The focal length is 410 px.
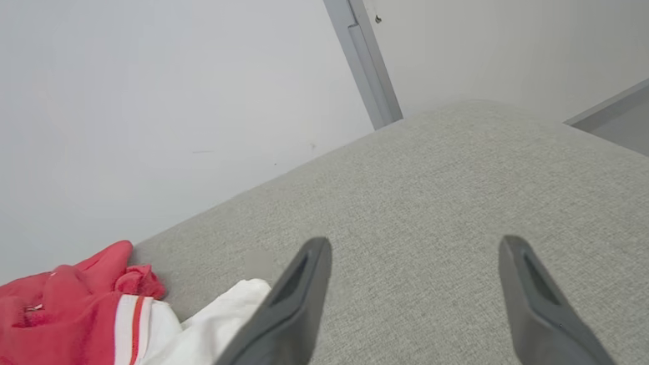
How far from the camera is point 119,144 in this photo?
0.580 metres

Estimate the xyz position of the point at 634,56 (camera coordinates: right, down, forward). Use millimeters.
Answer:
(694, -287, 811)

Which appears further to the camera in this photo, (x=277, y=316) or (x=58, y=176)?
(x=58, y=176)

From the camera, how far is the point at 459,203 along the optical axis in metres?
0.300

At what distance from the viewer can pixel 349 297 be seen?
0.871 ft

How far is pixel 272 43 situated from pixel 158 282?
36.2 cm

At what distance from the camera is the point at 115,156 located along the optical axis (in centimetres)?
58.5

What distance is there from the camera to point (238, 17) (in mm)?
563

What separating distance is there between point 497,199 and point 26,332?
297 millimetres

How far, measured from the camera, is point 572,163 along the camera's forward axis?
0.285m

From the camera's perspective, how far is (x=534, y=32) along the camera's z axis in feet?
2.374

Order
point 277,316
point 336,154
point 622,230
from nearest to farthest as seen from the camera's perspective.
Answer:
point 277,316 → point 622,230 → point 336,154

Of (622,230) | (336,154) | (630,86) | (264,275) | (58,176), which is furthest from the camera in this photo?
(630,86)

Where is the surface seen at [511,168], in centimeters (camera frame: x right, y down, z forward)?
(14.9, -1.1, 31.1)

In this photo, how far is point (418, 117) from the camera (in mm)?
470

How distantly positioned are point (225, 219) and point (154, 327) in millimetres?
169

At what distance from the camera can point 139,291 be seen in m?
0.332

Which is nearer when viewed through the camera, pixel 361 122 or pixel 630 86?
pixel 361 122

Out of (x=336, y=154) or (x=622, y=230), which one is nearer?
(x=622, y=230)

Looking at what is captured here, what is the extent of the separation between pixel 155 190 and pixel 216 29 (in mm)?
232

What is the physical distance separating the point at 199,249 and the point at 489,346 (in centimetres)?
27.6

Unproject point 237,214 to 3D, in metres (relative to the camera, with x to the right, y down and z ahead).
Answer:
(-0.082, 0.031, 0.426)

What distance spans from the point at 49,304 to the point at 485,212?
305mm
